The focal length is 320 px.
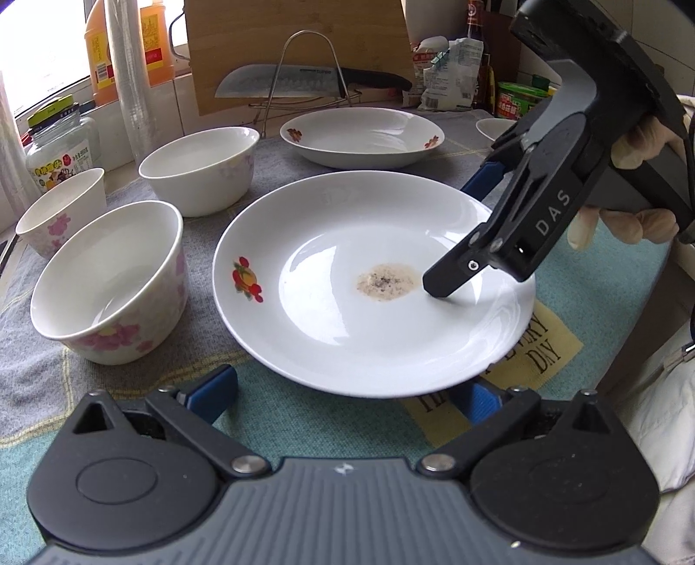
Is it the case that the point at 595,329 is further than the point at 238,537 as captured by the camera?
Yes

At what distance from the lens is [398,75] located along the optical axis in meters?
0.43

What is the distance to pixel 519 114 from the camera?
18.55 inches

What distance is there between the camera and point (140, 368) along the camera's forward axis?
153 mm

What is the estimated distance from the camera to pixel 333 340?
167 millimetres

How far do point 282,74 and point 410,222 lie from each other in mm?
312

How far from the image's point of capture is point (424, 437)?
0.445ft

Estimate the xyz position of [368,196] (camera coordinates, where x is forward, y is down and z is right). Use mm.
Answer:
(241, -72, 18)

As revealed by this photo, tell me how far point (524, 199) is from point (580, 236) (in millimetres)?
75

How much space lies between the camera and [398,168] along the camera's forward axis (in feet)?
1.01

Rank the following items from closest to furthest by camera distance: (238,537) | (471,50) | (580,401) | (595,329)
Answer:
(238,537), (580,401), (595,329), (471,50)

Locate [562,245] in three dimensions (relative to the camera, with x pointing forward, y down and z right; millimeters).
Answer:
(237, -40, 192)

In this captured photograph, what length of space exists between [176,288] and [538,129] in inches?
8.70

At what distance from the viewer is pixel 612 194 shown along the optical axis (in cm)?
13.0

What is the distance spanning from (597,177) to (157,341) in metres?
0.23

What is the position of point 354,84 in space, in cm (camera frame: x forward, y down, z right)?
(41.5, -30.9, 1.5)

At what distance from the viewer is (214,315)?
7.35 inches

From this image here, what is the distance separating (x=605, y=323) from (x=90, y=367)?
0.34 m

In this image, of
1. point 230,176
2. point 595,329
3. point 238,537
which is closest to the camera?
point 238,537

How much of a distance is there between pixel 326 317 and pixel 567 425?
0.13 m

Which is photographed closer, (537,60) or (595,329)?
(595,329)

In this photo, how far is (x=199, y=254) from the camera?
0.23 meters

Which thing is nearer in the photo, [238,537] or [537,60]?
[238,537]
